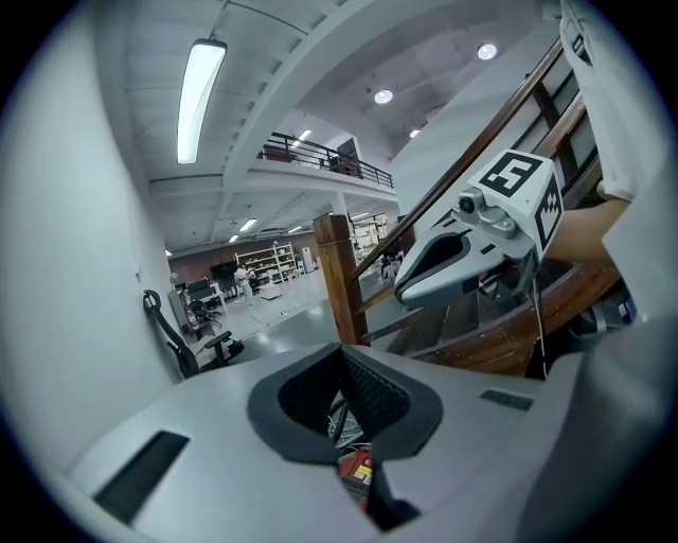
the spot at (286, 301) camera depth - 14.5 feet
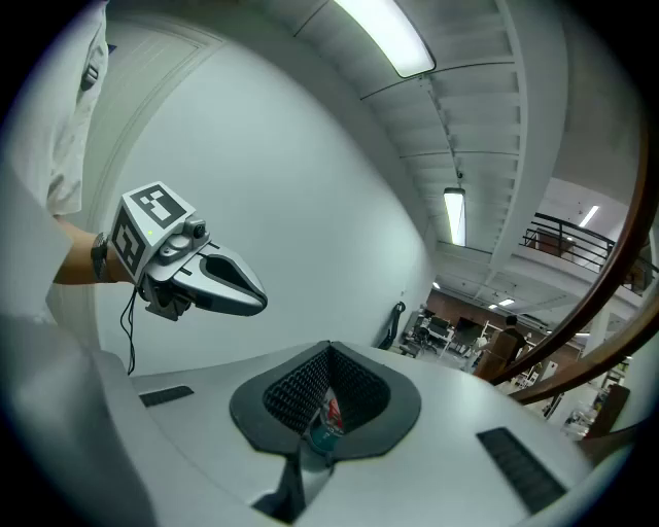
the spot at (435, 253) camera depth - 9.5 feet
